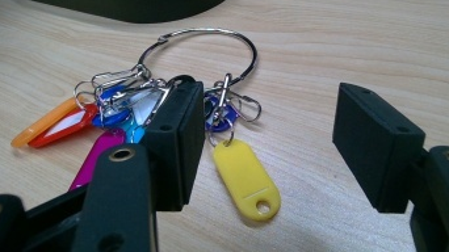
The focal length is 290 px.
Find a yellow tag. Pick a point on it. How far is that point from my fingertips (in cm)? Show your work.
Where the fingertips would meet: at (268, 111), depth ≈ 11.2 cm
Yellow tag: at (250, 183), depth ≈ 13.9 cm
Forward = object depth − fingertip depth = 13.9 − 11.2 = 2.7 cm
Right of the fingertips ≈ -0.7 cm
Down from the fingertips ≈ 3.7 cm
Distance = √(forward² + right² + down²) = √(2.7² + (-0.7)² + 3.7²) = 4.6 cm
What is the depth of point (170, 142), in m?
0.071
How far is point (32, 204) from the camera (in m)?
0.146
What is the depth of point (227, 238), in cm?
12.7
